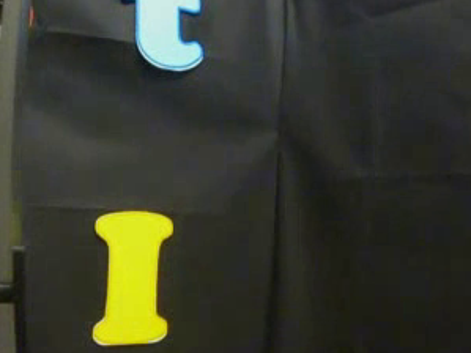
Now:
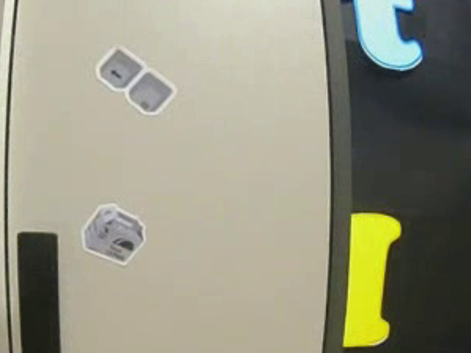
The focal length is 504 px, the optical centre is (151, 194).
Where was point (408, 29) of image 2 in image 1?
[191, 30]
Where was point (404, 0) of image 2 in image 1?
[190, 3]
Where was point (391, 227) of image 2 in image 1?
[162, 225]
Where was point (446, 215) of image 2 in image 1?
[223, 213]
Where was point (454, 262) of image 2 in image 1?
[232, 259]
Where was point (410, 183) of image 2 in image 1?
[185, 182]
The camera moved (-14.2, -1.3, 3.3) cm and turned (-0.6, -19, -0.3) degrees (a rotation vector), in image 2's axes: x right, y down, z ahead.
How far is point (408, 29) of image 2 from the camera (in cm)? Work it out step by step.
Same point in image 1: (191, 30)
Lens distortion: too large to triangulate
Depth by eye ≈ 105.3 cm
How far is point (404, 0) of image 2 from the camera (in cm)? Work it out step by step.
Same point in image 1: (190, 3)
Lens distortion: too large to triangulate
Depth by eye ≈ 105.0 cm
